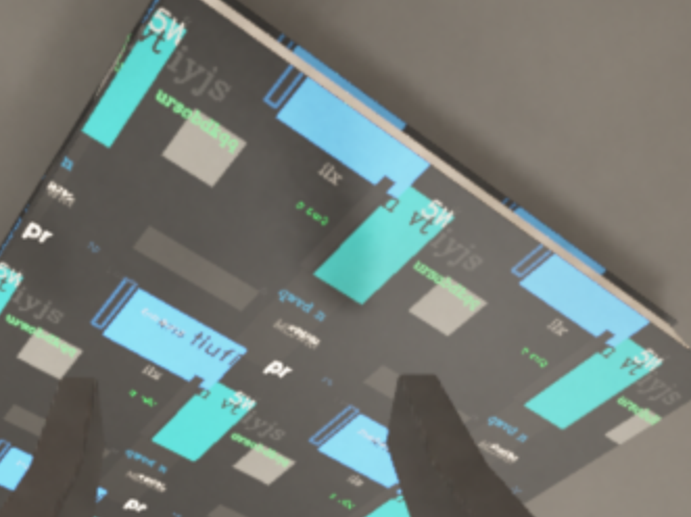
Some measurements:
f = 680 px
What distance separates the spot at pixel (226, 244) from the camera, in centimetres? Digits only.
15.9
closer to camera: the spot at pixel (512, 345) or the spot at pixel (293, 57)?
spot at pixel (293, 57)
Depth to the spot at pixel (99, 238), please. Answer in centimetres. Digits only.
15.3
Say the depth of the book seen at (245, 357). Answer in centimetres. Digits only.
17.9
the camera and the spot at pixel (161, 96) more than 9 centimeters apart? Reply YES or NO.
YES.
From the camera, how far is the spot at pixel (477, 46), in centimetres? Digits only.
16.9
From the viewpoint of this shot, is the spot at pixel (213, 207) under 6.8 centimeters away? Reply YES or NO.
NO.
What's the length of the vector from the book seen at (245, 357) to the spot at pixel (213, 207), in centimetres? Digits only.
4.6
